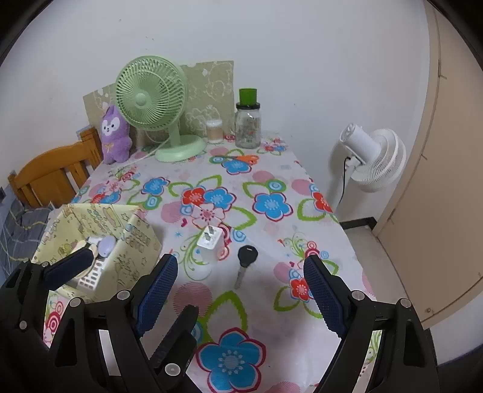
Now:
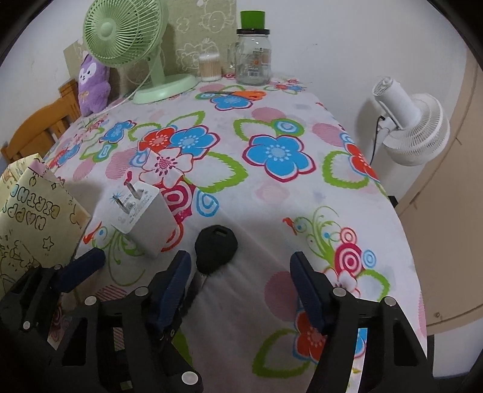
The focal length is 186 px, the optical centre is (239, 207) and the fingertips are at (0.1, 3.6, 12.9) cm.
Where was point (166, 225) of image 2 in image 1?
[219, 247]
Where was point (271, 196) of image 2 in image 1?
[270, 229]
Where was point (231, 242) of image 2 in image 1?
[255, 252]
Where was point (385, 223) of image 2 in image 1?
[335, 237]
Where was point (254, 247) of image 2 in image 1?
[265, 253]
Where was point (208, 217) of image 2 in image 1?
[241, 242]
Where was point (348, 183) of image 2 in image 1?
[312, 218]
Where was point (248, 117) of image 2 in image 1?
[251, 180]
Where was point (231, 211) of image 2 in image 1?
[252, 238]
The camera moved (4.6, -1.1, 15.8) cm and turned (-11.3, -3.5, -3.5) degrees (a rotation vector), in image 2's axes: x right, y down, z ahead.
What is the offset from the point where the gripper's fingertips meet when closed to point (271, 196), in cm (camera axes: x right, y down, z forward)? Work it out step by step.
Match in image 1: (270, 229)
Lens distortion: too large to triangulate
Depth ≈ 16.7 cm
Right of the camera = (x − centre x) × depth ÷ focal length = (271 − 239) × 16.7 ÷ 186 = 2.9 cm
Down from the camera = (y − centre y) × depth ÷ focal length = (196 − 207) × 16.7 ÷ 186 = -1.0 cm
From the fingertips = (right, down, depth) − fingertips = (2.9, -1.0, 16.7) − (0.1, 3.6, 12.9) = (2.8, -4.6, 3.8) cm
Between the fingers? no
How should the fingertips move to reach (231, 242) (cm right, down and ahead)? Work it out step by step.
Match in image 1: (255, 252)
Lens distortion: small
Without the rotation = (255, 252) rotated by (11.3, 3.5, 3.5) degrees = (264, 216)
Shift in x = 264 − 231 = 33 px
Pixels from centre = 264 − 239 = 25 px
Depth = (focal length × move right − pixels from centre × move ahead) ÷ shift = (186 × 4.6 − 25 × 15.8) ÷ 33 = (855.6 − 395) ÷ 33 = 460.6 ÷ 33 = 14.0 cm
Right of the camera = (x − centre x) × depth ÷ focal length = (231 − 239) × 14.0 ÷ 186 = -0.6 cm
Down from the camera = (y − centre y) × depth ÷ focal length = (242 − 207) × 14.0 ÷ 186 = 2.6 cm
From the fingertips = (right, down, depth) − fingertips = (-0.6, 2.6, 14.0) − (0.1, 3.6, 12.9) = (-0.7, -1.0, 1.1) cm
Between the fingers? maybe
